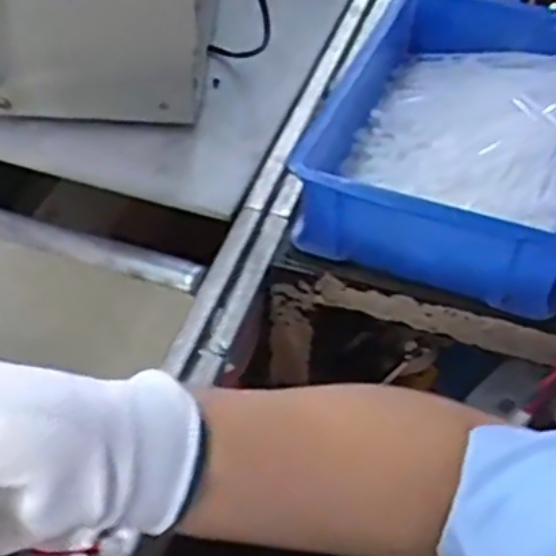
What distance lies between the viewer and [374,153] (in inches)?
26.80

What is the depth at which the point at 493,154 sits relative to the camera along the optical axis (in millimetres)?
672

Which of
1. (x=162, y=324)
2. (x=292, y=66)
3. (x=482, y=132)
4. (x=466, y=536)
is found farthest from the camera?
(x=292, y=66)

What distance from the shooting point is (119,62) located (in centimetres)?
68.2

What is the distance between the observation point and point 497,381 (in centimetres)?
90.5

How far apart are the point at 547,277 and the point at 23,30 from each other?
451 mm

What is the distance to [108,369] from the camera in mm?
564

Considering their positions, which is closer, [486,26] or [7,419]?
[7,419]

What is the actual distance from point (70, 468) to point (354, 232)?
0.351m

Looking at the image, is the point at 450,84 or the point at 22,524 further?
the point at 450,84

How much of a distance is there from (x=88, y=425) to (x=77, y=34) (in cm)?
45.9

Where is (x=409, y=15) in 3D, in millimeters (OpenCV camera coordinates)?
(118, -237, 747)

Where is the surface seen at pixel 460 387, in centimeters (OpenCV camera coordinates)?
(20.7, 12.5, 93.5)

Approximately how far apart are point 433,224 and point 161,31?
0.287 m

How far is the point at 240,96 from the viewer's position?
0.782m

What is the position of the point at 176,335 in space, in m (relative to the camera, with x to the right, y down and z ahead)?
(-0.075, 0.042, 0.592)

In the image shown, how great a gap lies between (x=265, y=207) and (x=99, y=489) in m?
0.413

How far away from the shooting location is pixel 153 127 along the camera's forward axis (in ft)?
2.387

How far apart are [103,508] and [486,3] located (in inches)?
23.81

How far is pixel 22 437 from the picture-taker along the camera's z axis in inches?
10.63

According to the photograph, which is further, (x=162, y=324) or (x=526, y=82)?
(x=526, y=82)

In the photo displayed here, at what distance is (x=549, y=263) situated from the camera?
0.554 meters

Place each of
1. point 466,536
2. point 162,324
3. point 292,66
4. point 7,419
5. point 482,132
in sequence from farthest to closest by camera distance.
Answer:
point 292,66 > point 482,132 > point 162,324 > point 466,536 > point 7,419
